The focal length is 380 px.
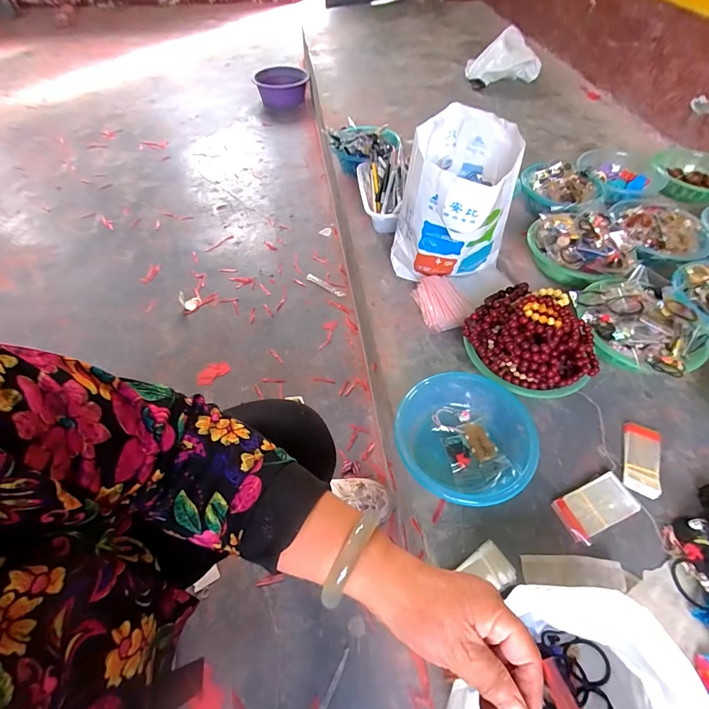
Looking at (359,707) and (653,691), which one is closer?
(653,691)

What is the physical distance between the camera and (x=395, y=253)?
0.918m

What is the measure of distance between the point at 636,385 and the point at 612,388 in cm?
5.2

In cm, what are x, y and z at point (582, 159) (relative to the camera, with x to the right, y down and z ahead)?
(68.7, -58.9, 113.9)

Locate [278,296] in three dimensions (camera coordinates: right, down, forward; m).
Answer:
(-0.236, -0.180, 1.172)

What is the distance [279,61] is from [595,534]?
2.664 meters

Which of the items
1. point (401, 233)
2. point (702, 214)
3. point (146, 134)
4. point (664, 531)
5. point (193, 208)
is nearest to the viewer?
point (664, 531)

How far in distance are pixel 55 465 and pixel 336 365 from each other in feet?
2.645

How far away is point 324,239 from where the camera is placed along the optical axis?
1.334 metres

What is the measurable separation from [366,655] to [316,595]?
12.8 cm

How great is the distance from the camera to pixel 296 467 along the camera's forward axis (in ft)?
1.052

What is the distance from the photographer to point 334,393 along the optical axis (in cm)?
96.5

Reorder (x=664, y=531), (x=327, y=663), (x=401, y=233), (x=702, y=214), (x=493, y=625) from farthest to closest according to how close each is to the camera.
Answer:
(x=702, y=214) > (x=401, y=233) > (x=327, y=663) > (x=664, y=531) > (x=493, y=625)

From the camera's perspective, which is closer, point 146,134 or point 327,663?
point 327,663

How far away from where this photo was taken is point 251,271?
123.8 cm

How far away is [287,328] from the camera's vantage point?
1.095 meters

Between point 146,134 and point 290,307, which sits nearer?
point 290,307

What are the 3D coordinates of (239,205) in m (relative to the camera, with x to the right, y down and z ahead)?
(-0.444, -0.576, 1.455)

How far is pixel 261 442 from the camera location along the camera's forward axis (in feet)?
1.077

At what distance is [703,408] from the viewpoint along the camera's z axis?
0.720m

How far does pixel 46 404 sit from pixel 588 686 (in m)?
0.677

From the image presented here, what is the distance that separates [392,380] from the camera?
779mm

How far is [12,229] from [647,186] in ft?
7.242
